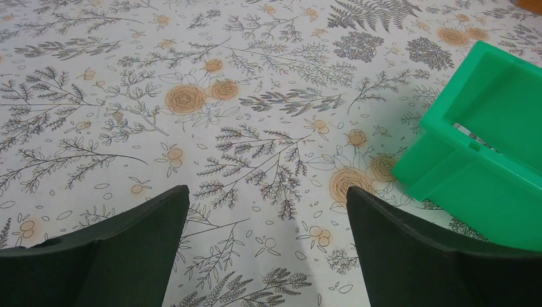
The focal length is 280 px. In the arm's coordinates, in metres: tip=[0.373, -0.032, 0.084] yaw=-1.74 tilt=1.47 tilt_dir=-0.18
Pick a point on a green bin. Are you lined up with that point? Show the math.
Green bin: at (480, 180)
Where the gripper would land if lowered vertically: (263, 234)
Gap right in the image ≈ 0.146 m
Gap up in the image ≈ 0.021 m
Image right, in the arm's axes = (cos(yaw), sin(yaw)) = (cos(-1.74), sin(-1.74)) = (-0.168, -0.986)
Image up, in the arm's axes = (-sin(yaw), cos(yaw)) = (0.986, -0.168)
Move = gap right × image right + gap up × image up = 0.146 × (-0.168, -0.986) + 0.021 × (0.986, -0.168) = (-0.004, -0.147) m
Target = tip + move = (0.373, -0.032) + (-0.004, -0.147) = (0.369, -0.179) m
Length of the move = √((-0.004)² + (-0.147)²) = 0.147 m
Lined up (within 0.02 m)? 0.147 ≥ 0.02, so no
